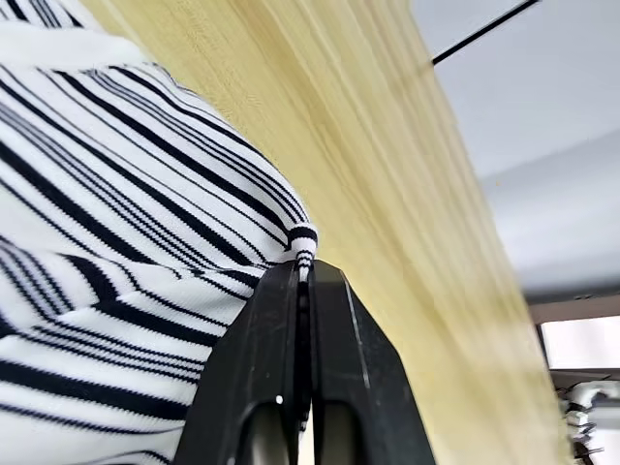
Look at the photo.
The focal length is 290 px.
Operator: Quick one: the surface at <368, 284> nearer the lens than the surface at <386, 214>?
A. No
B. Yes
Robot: B.
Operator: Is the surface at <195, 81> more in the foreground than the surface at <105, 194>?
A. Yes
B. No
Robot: B.
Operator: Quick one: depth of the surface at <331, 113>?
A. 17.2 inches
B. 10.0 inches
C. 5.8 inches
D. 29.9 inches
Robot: B.
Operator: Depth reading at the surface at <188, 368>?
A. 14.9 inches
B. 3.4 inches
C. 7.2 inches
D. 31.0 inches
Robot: B.
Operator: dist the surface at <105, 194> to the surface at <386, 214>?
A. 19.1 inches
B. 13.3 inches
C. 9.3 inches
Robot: C.
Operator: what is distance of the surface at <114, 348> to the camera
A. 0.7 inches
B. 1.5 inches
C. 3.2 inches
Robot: C.
